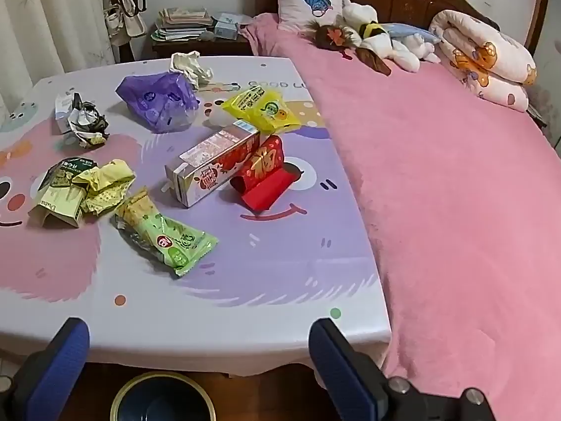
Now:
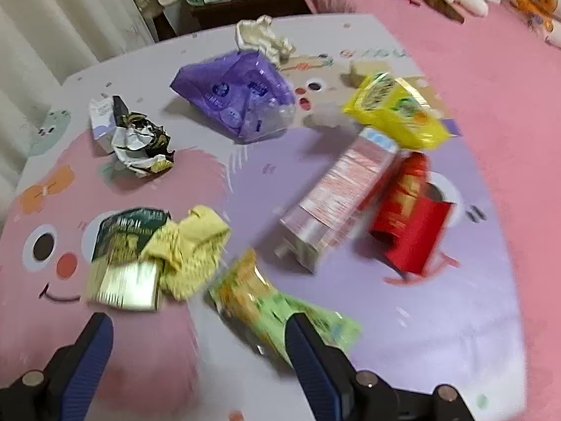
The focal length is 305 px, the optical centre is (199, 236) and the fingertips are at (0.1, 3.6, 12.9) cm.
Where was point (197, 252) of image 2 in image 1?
[110, 189]
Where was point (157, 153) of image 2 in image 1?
[97, 131]
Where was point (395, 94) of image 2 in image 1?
[264, 100]
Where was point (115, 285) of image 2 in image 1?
[51, 198]
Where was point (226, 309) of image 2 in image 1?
[122, 223]
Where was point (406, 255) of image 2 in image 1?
[256, 198]
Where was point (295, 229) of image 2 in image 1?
[172, 168]
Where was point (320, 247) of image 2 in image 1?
[188, 179]
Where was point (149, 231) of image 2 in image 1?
[81, 171]
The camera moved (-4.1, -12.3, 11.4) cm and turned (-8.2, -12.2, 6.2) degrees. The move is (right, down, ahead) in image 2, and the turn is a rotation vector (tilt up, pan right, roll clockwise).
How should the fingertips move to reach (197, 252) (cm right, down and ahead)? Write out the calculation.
In image 1: (110, 189)
Lens distortion: small
Corrected for the turn = (110, 189) rotated by (8.2, 12.2, -6.2) degrees = (169, 152)
Shift in y = 152 - 252 = -100 px
Pixels from centre = 152 - 236 = -84 px
Depth = (focal length * move down - pixels from centre * move ahead) / shift = (305 * (-12.3) - (-84) * 11.4) / (-100) = (-3751.5 - (-957.6)) / (-100) = -2793.9 / (-100) = 27.9 cm
Right of the camera = (x - centre x) * depth / focal length = (197 - 199) * 27.9 / 305 = -0.2 cm
Down from the camera = (y - centre y) * depth / focal length = (252 - 236) * 27.9 / 305 = 1.5 cm
From the fingertips = (right, down, depth) - fingertips = (-0.2, 1.5, 27.9) - (0.1, 3.6, 12.9) = (-0.3, -2.1, 15.0) cm
If I closed now, would that point be between the fingertips? no
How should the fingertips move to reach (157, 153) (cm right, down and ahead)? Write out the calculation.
In image 1: (97, 131)
Lens distortion: too large to triangulate
Estimated depth ~ 33.4 cm
Right of the camera ~ -4.8 cm
Down from the camera ~ -9.4 cm
From the fingertips = (right, down, depth) - fingertips = (-4.8, -9.4, 33.4) - (0.1, 3.6, 12.9) = (-4.9, -13.0, 20.5) cm
If I closed now, would that point be between the fingertips? no
